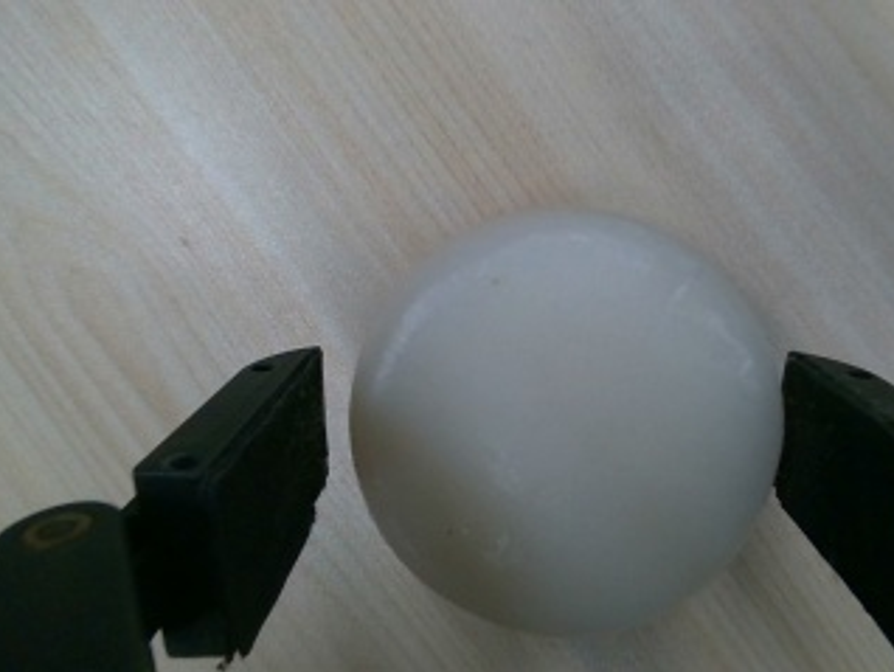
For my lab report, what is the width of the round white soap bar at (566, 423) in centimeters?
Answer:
5.5
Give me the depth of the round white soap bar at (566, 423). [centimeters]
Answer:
7.4
